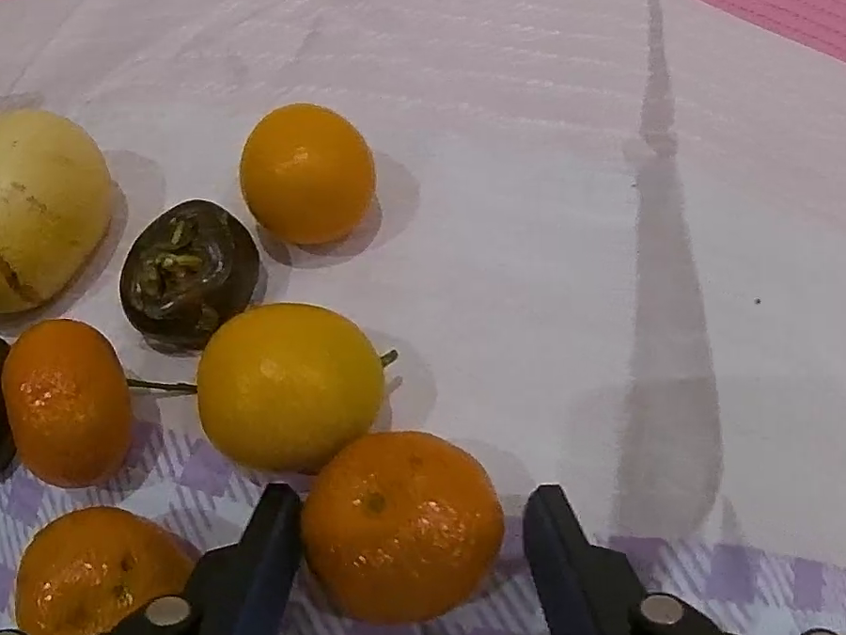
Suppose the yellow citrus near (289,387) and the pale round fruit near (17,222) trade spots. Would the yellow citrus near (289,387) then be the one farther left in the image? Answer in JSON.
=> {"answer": "yes"}
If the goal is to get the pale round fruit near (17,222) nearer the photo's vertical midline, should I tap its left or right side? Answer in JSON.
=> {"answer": "left"}
